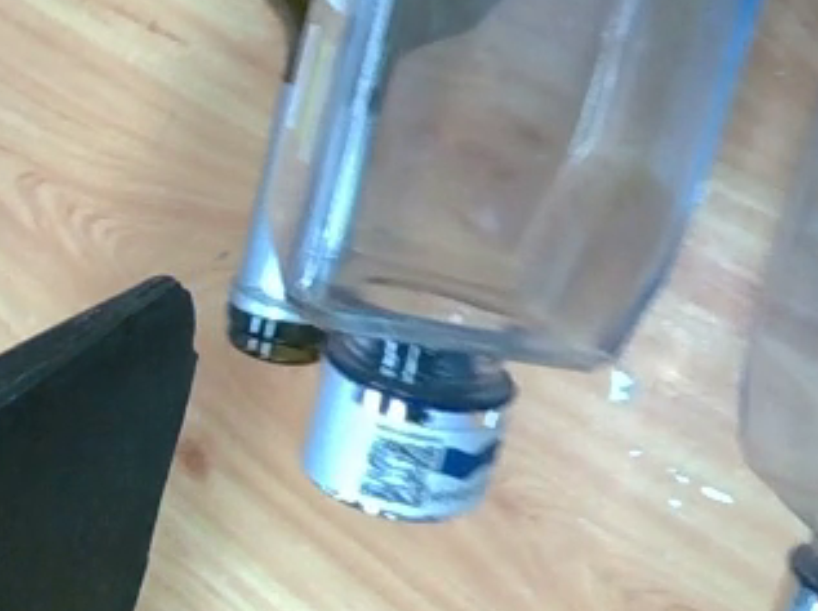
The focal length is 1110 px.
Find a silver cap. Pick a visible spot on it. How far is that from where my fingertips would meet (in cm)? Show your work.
Where the fingertips would meet: pixel (512, 304), depth: about 14.9 cm
Silver cap: pixel (403, 436), depth: about 18.0 cm
Ahead = object depth - fingertip depth = 18.0 - 14.9 = 3.1 cm
Right of the fingertips: about -1.9 cm
Down from the fingertips: about 2.6 cm
Straight-line distance = sqrt(ahead^2 + right^2 + down^2) = sqrt(3.1^2 + (-1.9)^2 + 2.6^2) = 4.5 cm
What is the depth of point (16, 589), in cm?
10.0
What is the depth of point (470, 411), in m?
0.184
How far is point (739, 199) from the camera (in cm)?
31.6
